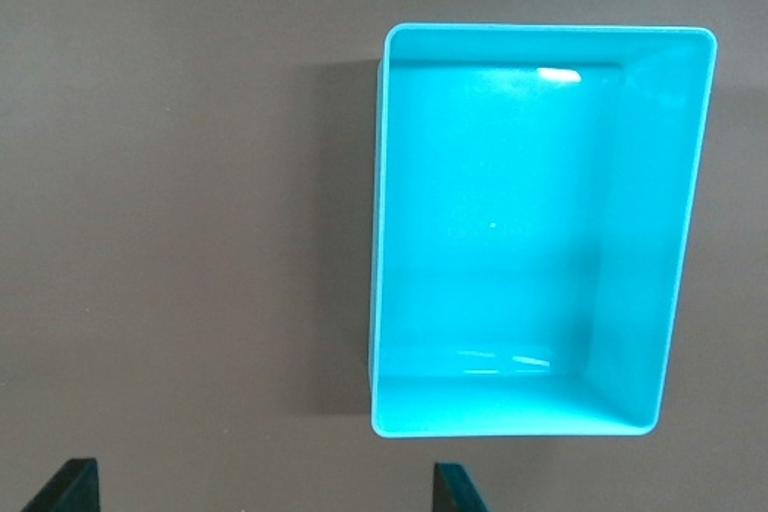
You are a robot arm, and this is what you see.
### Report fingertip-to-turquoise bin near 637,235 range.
448 millimetres.

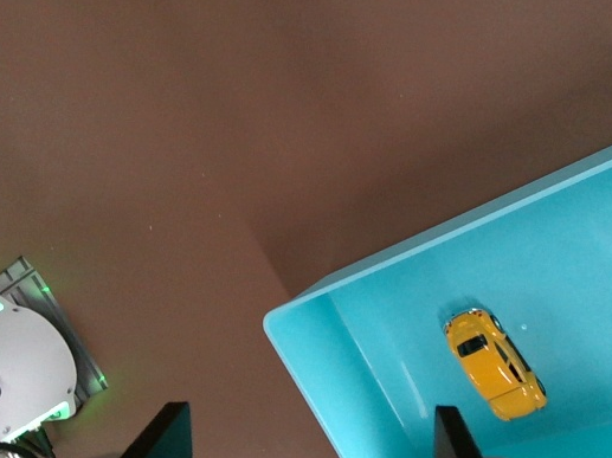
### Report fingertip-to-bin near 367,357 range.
294 millimetres.

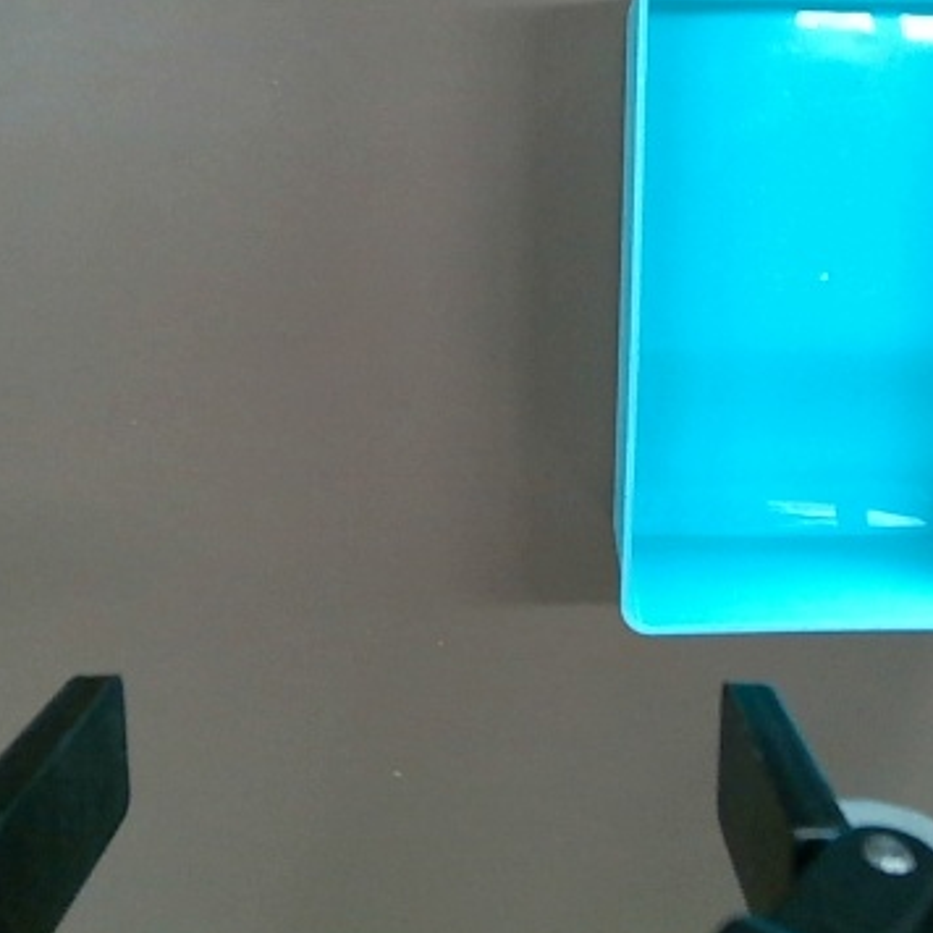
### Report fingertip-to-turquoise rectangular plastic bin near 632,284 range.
316 millimetres.

